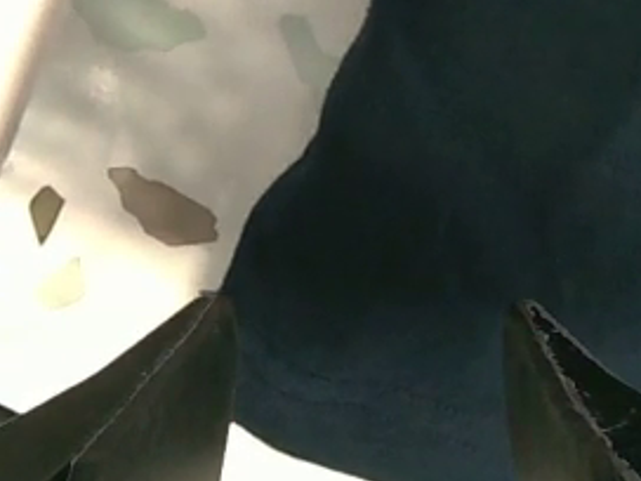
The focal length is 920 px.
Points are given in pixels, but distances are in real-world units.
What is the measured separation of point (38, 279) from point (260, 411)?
0.160 ft

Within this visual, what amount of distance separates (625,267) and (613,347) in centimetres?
1.8

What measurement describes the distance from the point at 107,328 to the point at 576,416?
110 millimetres

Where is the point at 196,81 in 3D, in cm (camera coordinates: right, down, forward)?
(-2.0, -2.6, 14.9)

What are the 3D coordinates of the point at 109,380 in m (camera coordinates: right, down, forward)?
(-0.024, 0.016, 0.110)

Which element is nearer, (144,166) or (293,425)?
(144,166)

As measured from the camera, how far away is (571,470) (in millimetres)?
88

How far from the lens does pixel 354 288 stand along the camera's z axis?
16.7 cm

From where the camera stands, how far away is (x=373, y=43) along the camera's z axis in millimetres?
139

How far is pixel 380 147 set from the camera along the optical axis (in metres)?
0.149

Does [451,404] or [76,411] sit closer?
[76,411]

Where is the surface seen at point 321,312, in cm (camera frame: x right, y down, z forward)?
(0.1, 1.3, 17.0)

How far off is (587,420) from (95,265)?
0.106m

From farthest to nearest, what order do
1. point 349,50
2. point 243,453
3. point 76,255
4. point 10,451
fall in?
point 243,453, point 76,255, point 349,50, point 10,451

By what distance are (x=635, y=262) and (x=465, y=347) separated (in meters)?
0.035

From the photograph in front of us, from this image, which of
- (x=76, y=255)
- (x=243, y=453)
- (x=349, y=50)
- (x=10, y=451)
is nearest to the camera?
(x=10, y=451)

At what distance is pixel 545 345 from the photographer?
119 millimetres

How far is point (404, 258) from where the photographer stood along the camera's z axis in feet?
0.530

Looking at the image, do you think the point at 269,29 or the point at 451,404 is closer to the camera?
the point at 269,29

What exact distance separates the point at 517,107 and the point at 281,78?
0.123 ft

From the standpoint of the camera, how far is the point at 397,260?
162mm

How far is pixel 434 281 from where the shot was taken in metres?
0.163

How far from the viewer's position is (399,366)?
17.5cm
